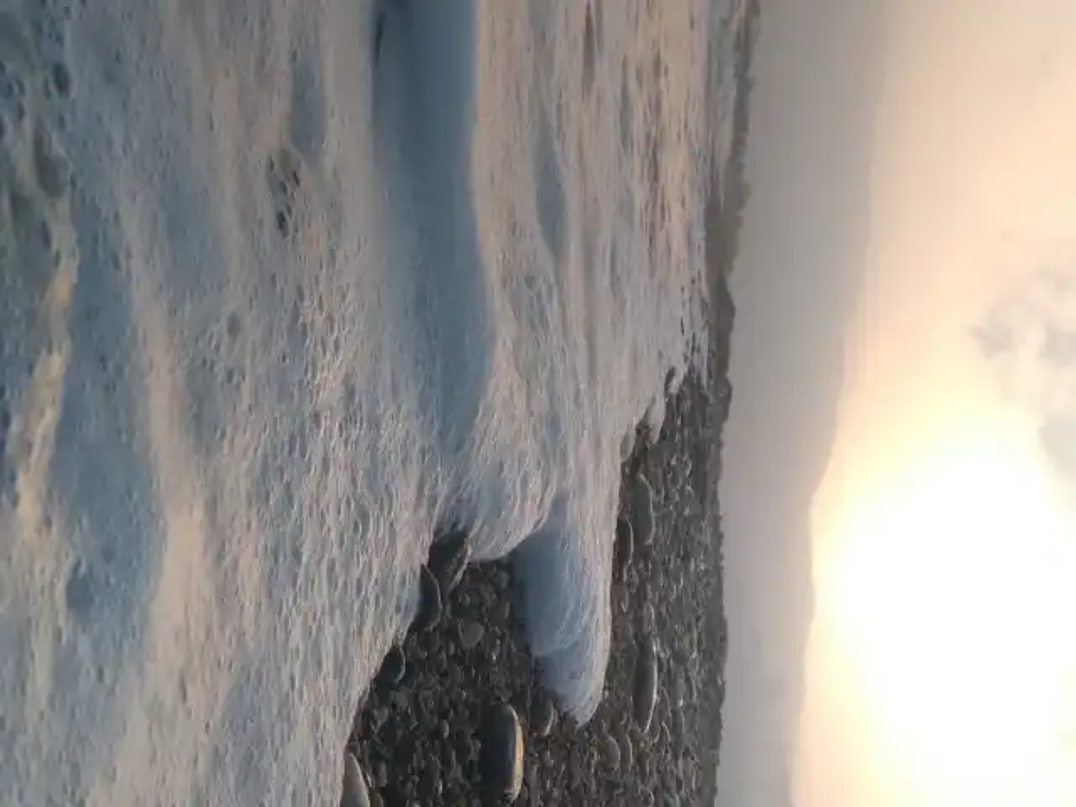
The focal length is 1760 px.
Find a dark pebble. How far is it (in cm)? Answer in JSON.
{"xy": [644, 685], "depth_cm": 239.8}
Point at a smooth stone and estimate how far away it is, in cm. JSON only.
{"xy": [501, 754], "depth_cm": 192.3}
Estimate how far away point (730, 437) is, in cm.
298.7
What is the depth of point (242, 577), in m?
1.47
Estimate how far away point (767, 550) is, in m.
2.97
